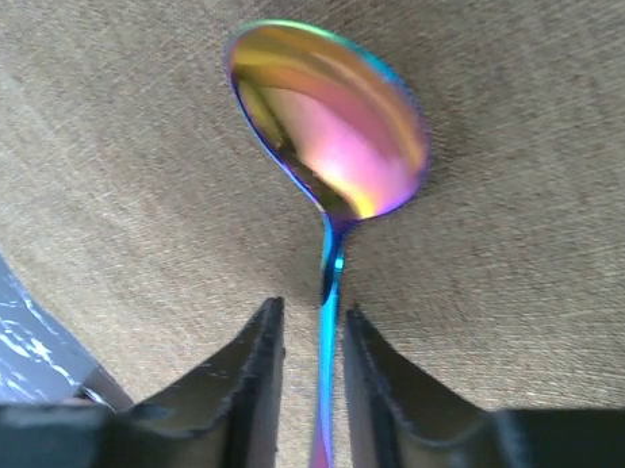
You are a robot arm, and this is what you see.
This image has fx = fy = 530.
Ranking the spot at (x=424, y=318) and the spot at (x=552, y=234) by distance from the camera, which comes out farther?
That would be the spot at (x=424, y=318).
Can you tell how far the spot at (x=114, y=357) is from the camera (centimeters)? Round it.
Roughly 26 cm from the viewpoint.
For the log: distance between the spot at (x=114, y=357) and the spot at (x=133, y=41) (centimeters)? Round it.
My estimate is 18 cm.
